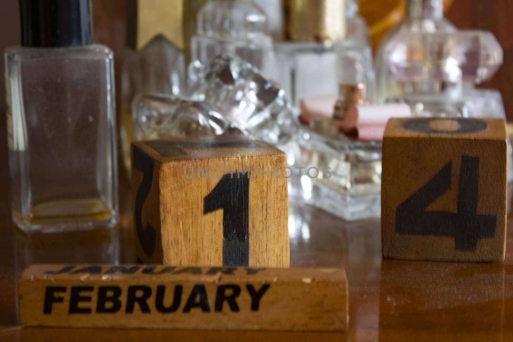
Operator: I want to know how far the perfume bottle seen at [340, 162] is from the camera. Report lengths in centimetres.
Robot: Roughly 43.3 centimetres.
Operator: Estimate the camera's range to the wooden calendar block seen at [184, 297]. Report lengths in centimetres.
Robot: Roughly 31.0 centimetres.
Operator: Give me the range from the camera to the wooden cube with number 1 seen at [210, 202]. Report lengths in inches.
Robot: Roughly 13.6 inches.
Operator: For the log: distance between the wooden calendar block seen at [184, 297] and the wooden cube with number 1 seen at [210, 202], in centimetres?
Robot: Roughly 4.5 centimetres.
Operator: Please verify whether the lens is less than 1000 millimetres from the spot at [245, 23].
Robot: Yes.
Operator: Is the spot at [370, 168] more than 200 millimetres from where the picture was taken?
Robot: Yes.
